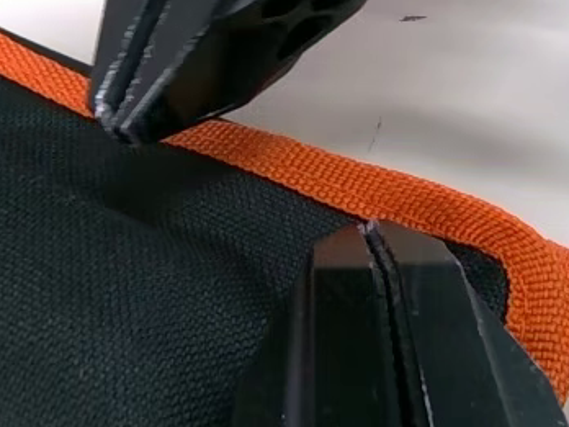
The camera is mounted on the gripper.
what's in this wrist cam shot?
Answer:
Dark gripper fingers are over a piece of black woven fabric with a bright trim, lying on a pale surface.
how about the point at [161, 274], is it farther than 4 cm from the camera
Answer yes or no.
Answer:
yes
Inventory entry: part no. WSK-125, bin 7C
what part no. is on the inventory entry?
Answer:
WSK-125
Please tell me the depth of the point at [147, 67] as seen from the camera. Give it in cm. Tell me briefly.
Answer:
Approximately 8.1 cm.
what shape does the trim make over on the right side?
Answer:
It bends round in a curved corner.
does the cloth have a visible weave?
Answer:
Yes, it does.
